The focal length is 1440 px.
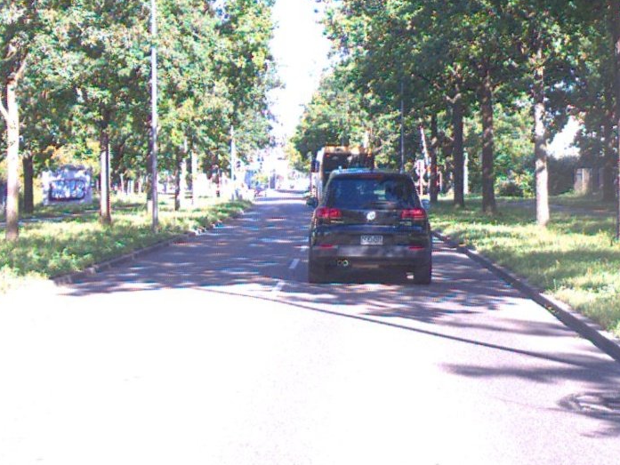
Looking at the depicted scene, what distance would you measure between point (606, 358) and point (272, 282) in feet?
32.3

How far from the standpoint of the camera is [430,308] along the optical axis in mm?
17325

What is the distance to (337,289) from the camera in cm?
2013

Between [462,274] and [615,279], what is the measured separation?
18.0 ft

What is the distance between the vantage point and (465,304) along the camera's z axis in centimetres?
1800

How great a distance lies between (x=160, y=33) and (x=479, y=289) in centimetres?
2381

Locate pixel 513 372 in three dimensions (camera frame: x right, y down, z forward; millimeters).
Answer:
(1655, 1084, 11603)

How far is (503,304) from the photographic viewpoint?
18.0 meters

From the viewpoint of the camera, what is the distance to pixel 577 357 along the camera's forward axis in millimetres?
12523

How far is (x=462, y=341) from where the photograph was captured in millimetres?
13730

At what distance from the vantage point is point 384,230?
20126 mm

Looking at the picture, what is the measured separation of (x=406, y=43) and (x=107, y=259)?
88.0ft

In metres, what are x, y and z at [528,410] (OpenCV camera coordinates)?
(1.49, 1.16, 9.78)

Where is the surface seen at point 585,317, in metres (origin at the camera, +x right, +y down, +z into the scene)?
(2.95, 0.87, 15.21)

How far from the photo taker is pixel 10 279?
21.3 m

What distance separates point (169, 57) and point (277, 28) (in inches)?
565

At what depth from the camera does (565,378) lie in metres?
11.3
